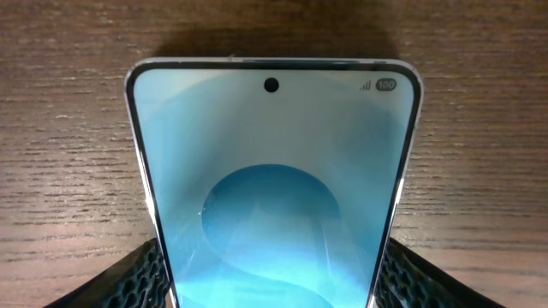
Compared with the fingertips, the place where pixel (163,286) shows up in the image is lower.
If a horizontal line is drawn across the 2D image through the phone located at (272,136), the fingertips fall below it.
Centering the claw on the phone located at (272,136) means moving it 0 centimeters right and 5 centimeters up.
